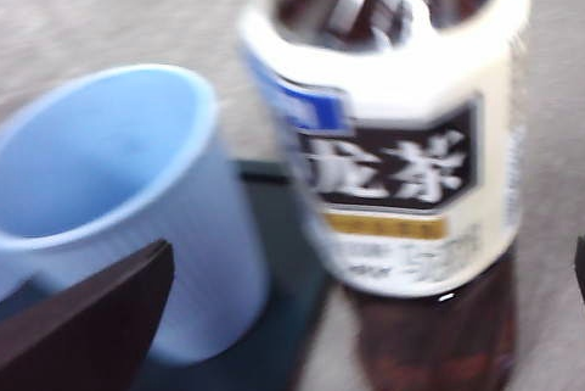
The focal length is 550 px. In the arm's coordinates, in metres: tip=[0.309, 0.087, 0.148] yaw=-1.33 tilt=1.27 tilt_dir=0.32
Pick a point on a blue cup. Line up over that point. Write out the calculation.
Blue cup: at (113, 165)
Where the gripper would land: (377, 255)
Gap right in the image ≈ -0.124 m
Gap up in the image ≈ 0.095 m
Image right, in the arm's axes = (cos(yaw), sin(yaw)) = (cos(-1.33), sin(-1.33)) = (0.238, -0.971)
Image up, in the arm's axes = (-sin(yaw), cos(yaw)) = (0.971, 0.238)
Move = gap right × image right + gap up × image up = -0.124 × (0.238, -0.971) + 0.095 × (0.971, 0.238) = (0.063, 0.143) m
New position = tip + move = (0.309, 0.087) + (0.063, 0.143) = (0.372, 0.230) m
Distance to move = √(0.063² + 0.143²) = 0.156 m
Lined up before moving (within 0.02 m)? 0.156 ≥ 0.02, so no
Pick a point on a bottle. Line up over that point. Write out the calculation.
Bottle: at (383, 37)
Where the gripper would land: (377, 255)
Gap right in the image ≈ 0.012 m
Gap up in the image ≈ 0.006 m
Image right, in the arm's axes = (cos(yaw), sin(yaw)) = (cos(-1.33), sin(-1.33)) = (0.238, -0.971)
Image up, in the arm's axes = (-sin(yaw), cos(yaw)) = (0.971, 0.238)
Move = gap right × image right + gap up × image up = 0.012 × (0.238, -0.971) + 0.006 × (0.971, 0.238) = (0.009, -0.010) m
New position = tip + move = (0.309, 0.087) + (0.009, -0.010) = (0.318, 0.077) m
Distance to move = √(0.009² + (-0.010)²) = 0.013 m
Lined up before moving (within 0.02 m)? 0.013 < 0.02, so yes
